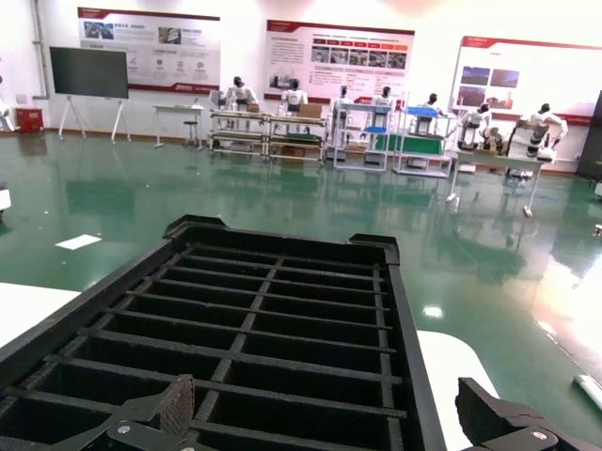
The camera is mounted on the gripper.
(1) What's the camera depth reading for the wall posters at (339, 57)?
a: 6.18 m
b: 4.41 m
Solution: a
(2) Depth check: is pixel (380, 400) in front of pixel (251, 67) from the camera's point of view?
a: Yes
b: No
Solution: a
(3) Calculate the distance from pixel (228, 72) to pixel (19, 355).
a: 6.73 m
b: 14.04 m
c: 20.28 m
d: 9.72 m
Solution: a
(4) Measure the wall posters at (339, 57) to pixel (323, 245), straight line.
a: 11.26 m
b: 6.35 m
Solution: b
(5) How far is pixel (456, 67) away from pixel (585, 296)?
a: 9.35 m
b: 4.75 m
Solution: b
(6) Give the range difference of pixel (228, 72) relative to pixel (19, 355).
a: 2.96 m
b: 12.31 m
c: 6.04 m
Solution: c
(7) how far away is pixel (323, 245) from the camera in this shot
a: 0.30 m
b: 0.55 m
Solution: b
